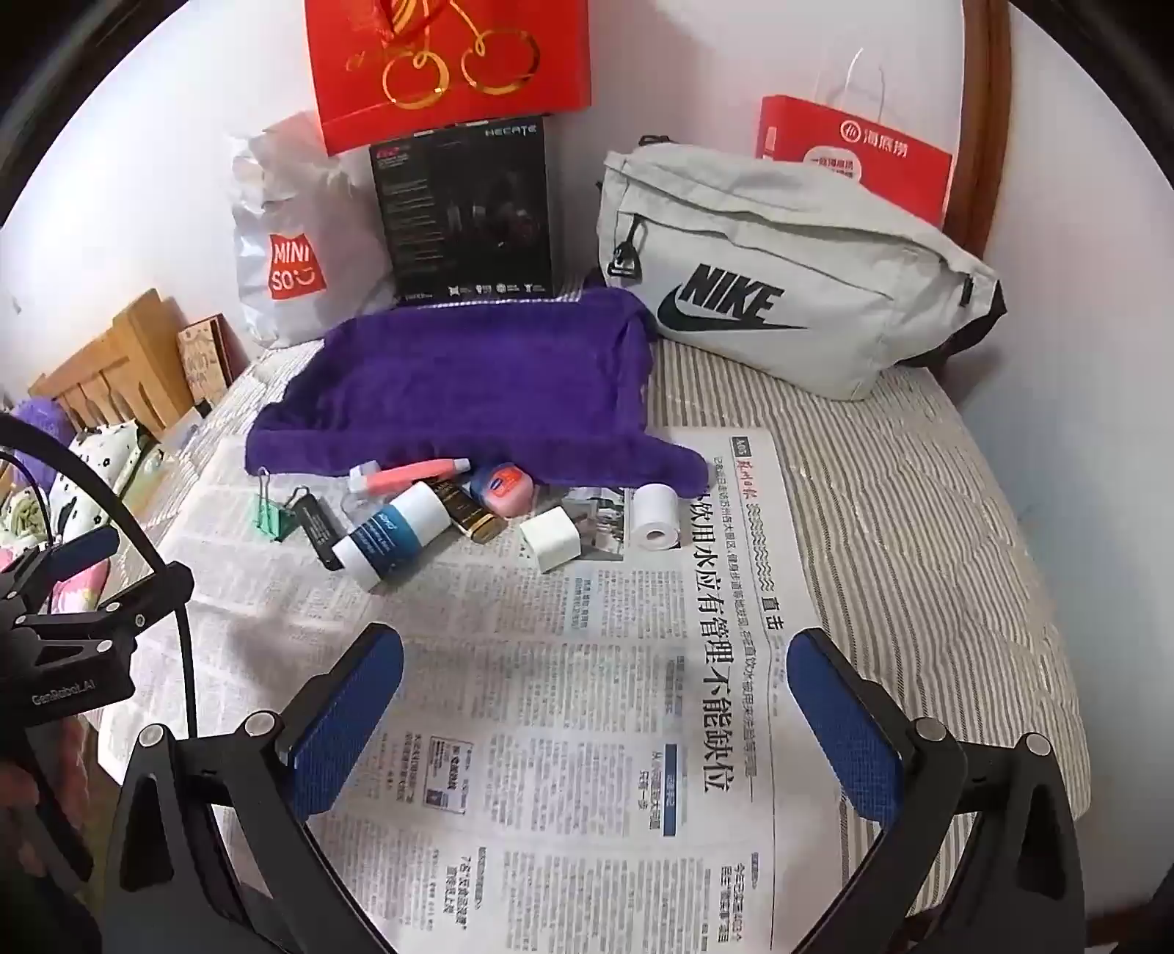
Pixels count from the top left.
[INFO] width (the small white roll @ <654, 521>): 30mm
[INFO] the grey Nike bag @ <784, 269>–the small white roll @ <654, 521> distance: 256mm
[INFO] the small white roll @ <654, 521>/the purple towel @ <540, 385> closer to camera: the small white roll
[INFO] Euclidean distance the newspaper @ <593, 763> to the purple towel @ <540, 385>: 304mm
[INFO] depth at the newspaper: 195mm
